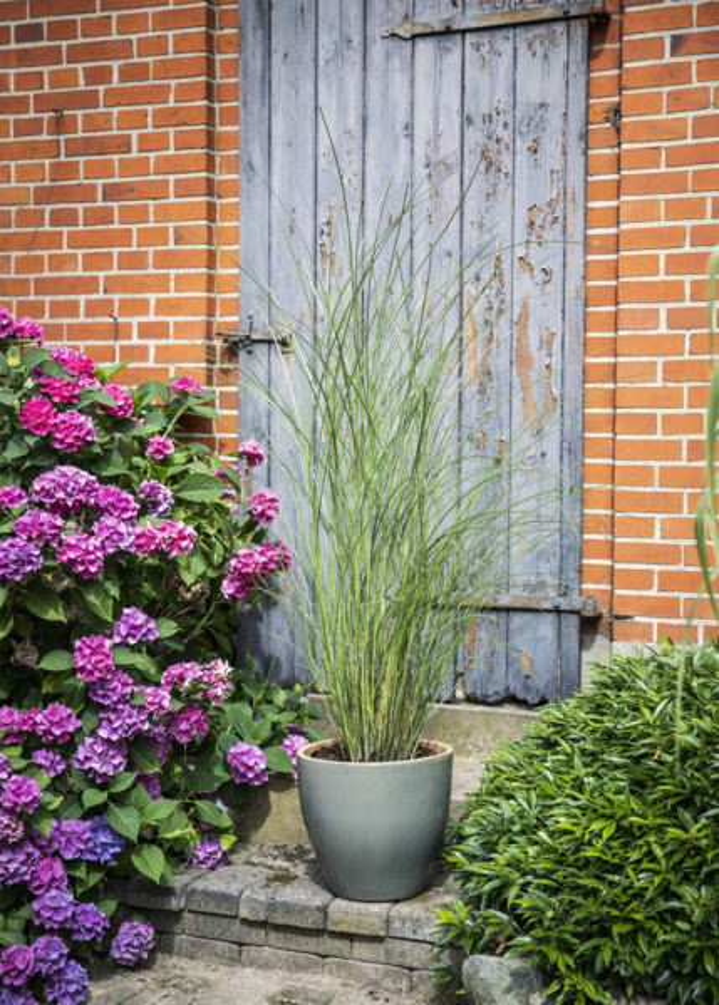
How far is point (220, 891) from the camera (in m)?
2.66
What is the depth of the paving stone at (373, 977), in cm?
249.2
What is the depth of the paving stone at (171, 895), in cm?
269.5
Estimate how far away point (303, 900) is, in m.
2.55
